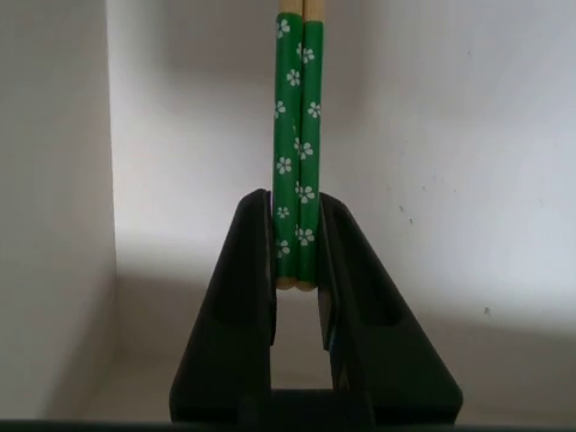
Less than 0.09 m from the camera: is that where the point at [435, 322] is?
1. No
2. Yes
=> 1
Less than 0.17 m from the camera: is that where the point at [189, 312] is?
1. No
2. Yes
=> 1
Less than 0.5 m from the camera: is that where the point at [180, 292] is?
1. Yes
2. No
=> 1
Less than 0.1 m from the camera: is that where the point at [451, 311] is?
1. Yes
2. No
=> 2
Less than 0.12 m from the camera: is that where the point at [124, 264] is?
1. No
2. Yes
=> 1
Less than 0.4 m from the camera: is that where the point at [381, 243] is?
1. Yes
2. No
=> 1
